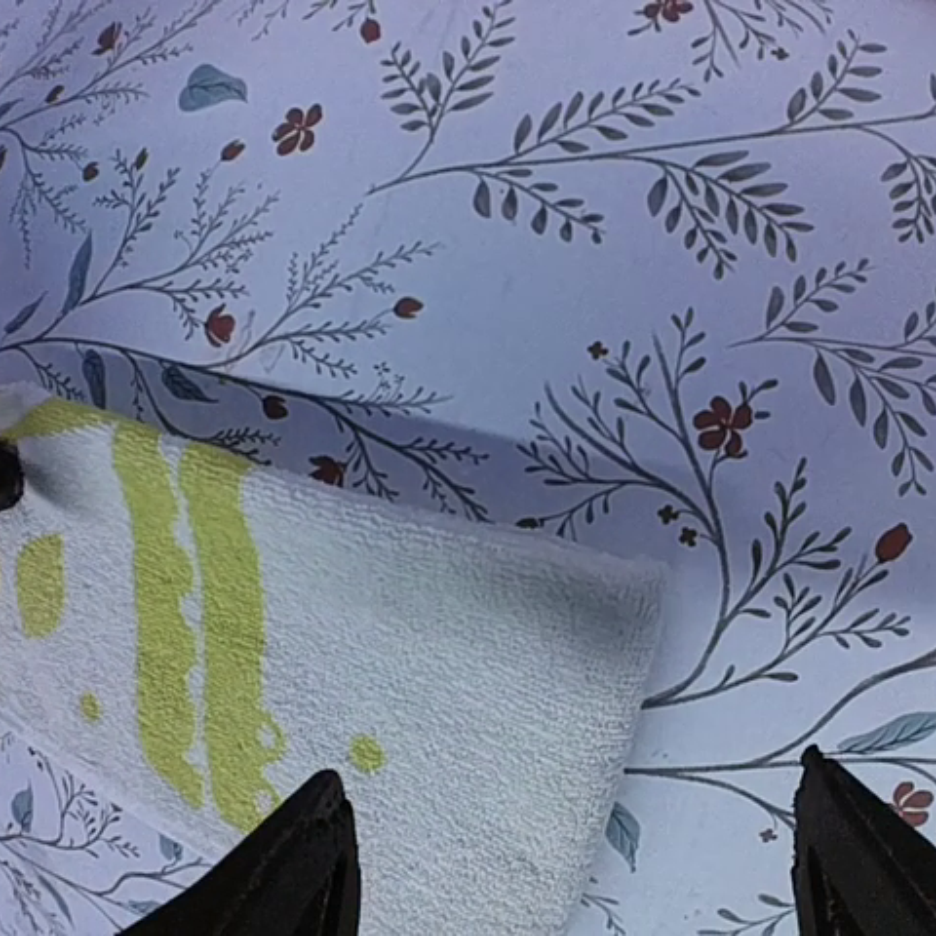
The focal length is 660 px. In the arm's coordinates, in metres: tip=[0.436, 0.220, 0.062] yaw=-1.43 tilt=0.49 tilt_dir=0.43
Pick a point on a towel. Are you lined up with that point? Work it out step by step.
Towel: at (219, 624)
Where the gripper would land: (605, 709)
Gap right in the image ~ -0.099 m
Gap up in the image ~ 0.015 m
Image right, in the arm's axes = (cos(yaw), sin(yaw)) = (cos(-1.43), sin(-1.43)) = (0.140, -0.990)
Image up, in the arm's axes = (-sin(yaw), cos(yaw)) = (0.990, 0.140)
Move = gap right * image right + gap up * image up = -0.099 * (0.140, -0.990) + 0.015 * (0.990, 0.140) = (0.001, 0.100) m
Goal = tip + move = (0.436, 0.220) + (0.001, 0.100) = (0.437, 0.320) m
Length of the move = sqrt(0.001**2 + 0.100**2) = 0.100 m
Lined up (within 0.02 m)? 0.100 >= 0.02, so no
